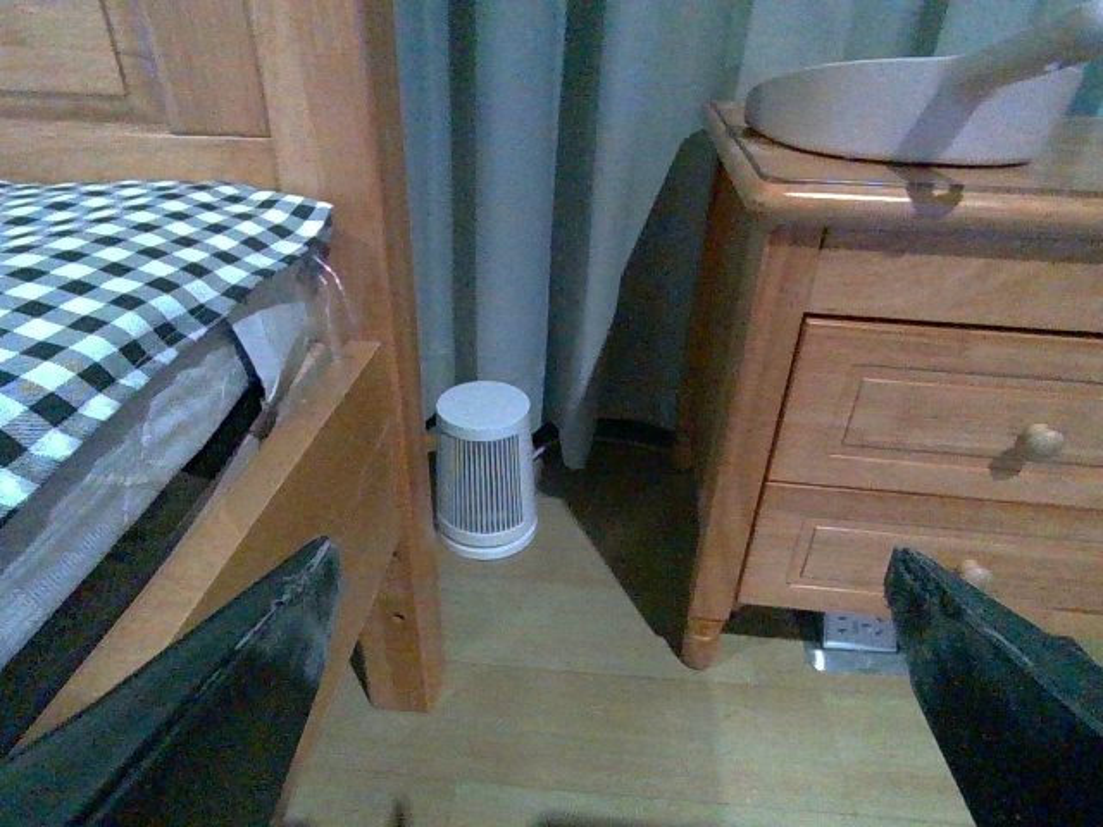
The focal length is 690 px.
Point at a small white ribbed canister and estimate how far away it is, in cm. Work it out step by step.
Position in the image: (483, 469)
Edges: (486, 381), (486, 559)
Span in pixels = 559 − 381 = 178 px
Physical span ≈ 22.2 cm
Distance = focal length × physical span ÷ span in pixels = 690 × 22.2 ÷ 178 = 86.1 cm
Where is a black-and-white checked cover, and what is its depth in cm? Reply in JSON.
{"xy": [123, 293], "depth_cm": 26.3}
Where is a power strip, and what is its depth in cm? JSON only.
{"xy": [859, 633], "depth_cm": 74.0}
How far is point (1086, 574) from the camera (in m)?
0.571
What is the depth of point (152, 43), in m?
0.369
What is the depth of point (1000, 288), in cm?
45.9
